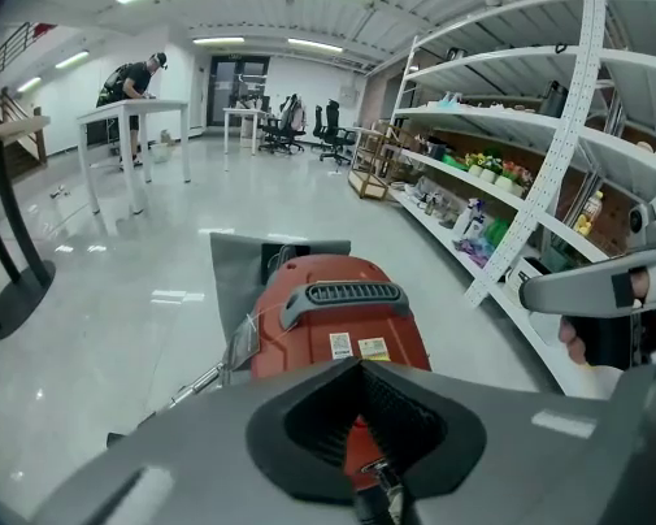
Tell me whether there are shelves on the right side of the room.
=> Yes, there are.
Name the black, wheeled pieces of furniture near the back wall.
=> Office chairs
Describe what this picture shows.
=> A bright indoor workspace with a glossy floor, where a red machine sits in front of the camera, white shelves of assorted items stand on the right, and a person leans over a white table in the background.
camera to the spot at pixel (407, 160) distance pls
Use centimeters. No need to be exact. Just the number.
=> 211
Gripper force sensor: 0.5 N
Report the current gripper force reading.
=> The gripper force reading is 0.5 N.
